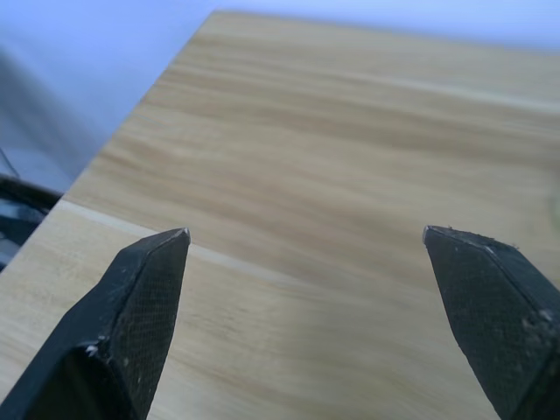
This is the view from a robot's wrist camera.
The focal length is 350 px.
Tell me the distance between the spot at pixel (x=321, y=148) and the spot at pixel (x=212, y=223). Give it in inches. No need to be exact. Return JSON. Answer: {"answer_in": 3}
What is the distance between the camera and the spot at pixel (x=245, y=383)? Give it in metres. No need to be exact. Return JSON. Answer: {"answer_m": 0.15}
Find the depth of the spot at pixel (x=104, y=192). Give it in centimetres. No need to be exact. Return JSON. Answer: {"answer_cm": 22}
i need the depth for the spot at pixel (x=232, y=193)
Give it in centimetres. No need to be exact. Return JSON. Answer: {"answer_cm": 21}
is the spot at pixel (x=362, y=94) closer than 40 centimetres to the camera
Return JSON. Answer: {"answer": true}
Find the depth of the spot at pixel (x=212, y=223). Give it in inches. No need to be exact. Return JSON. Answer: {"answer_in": 8}
